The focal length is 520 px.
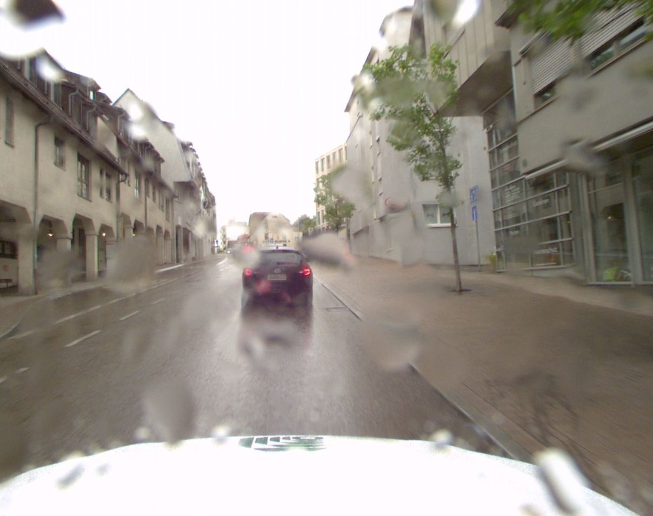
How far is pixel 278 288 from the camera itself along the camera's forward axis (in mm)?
12196

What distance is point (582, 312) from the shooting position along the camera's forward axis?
32.2 feet

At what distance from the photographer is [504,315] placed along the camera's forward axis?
9.94 metres

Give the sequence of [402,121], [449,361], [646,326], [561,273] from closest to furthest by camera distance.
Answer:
[449,361], [646,326], [402,121], [561,273]

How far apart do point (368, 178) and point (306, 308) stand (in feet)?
100

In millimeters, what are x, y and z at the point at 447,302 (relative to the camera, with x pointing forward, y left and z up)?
(11846, -2594, -944)

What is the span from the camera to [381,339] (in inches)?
330

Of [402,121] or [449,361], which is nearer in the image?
[449,361]

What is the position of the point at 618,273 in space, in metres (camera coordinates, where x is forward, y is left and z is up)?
(12.88, -6.65, -0.32)

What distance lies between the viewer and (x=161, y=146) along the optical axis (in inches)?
1827

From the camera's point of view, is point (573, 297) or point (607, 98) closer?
point (607, 98)

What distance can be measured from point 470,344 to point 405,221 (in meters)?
24.3

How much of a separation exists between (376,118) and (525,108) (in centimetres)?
375

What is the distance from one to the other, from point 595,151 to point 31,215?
16875 millimetres

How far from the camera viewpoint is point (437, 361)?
6.56m

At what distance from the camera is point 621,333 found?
7.84 m

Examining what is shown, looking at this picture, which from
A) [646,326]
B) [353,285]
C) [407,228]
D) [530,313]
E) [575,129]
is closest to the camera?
[646,326]

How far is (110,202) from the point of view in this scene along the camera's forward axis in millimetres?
26866

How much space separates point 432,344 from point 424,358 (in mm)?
836

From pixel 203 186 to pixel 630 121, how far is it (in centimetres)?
5474

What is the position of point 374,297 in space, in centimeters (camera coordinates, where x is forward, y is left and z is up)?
(1370, -118, -99)

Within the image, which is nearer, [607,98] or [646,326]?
[646,326]

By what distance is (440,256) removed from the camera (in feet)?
99.2
